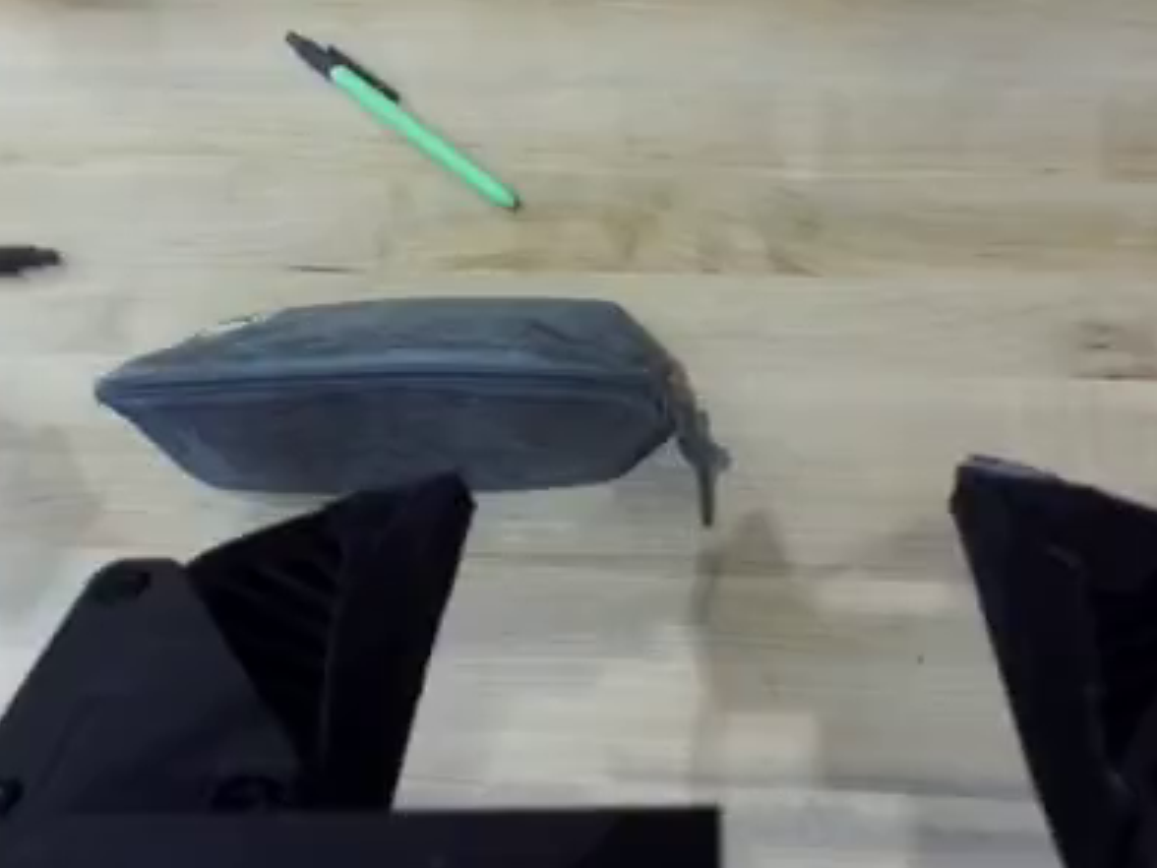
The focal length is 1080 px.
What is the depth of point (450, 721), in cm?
47.6
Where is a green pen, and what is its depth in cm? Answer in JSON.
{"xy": [326, 60], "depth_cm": 52.5}
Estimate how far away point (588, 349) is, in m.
0.427
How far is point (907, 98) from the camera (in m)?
0.504
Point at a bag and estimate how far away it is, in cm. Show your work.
Position in the image: (326, 400)
Opposite edges: (111, 373), (703, 416)
Size in pixels = sqrt((703 - 111)^2 + (416 - 373)^2) = 594 px
True size ≈ 23.7 cm
Distance = focal length * true size / size in pixels = 1080 * 23.7 / 594 = 43.1 cm
